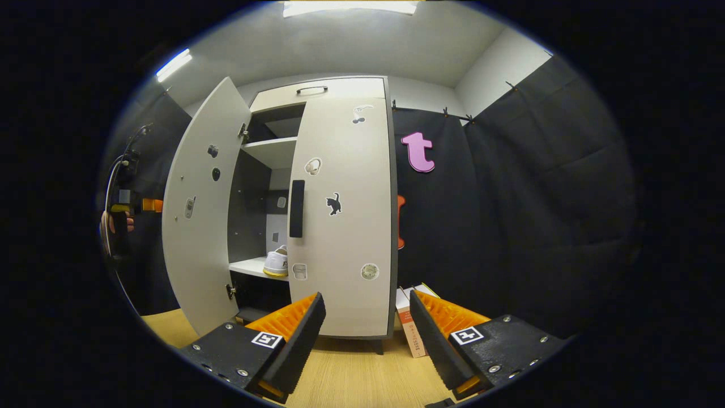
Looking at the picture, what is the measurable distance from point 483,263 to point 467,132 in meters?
0.912

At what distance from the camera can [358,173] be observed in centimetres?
42.8

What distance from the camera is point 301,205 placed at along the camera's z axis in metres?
0.383

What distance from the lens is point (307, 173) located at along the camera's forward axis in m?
0.426

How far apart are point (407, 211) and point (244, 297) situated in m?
0.841

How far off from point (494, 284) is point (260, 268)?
101.2cm

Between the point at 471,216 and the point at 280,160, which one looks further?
the point at 471,216

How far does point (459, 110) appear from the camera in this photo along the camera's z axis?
1.445 m

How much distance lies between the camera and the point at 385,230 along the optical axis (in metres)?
0.413

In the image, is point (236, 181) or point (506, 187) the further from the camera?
point (506, 187)

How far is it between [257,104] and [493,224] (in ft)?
3.964

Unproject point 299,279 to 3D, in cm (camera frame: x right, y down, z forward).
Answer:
(-15.7, 19.7, 39.6)

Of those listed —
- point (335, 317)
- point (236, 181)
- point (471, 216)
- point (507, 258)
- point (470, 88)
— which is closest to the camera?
point (335, 317)

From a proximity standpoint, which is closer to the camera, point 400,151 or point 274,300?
point 274,300

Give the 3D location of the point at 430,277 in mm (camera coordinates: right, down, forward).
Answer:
(340, 398, 810)

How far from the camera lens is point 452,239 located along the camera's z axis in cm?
83.0

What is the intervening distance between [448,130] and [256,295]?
1.397 meters

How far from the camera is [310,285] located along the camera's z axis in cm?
39.5

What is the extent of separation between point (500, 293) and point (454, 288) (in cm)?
26.0

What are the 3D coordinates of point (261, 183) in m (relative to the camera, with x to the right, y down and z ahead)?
(-0.429, -0.117, 0.675)

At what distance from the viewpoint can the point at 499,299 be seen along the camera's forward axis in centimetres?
58.5

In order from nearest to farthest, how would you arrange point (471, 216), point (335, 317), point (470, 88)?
point (335, 317) → point (471, 216) → point (470, 88)

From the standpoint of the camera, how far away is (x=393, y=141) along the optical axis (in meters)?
0.445
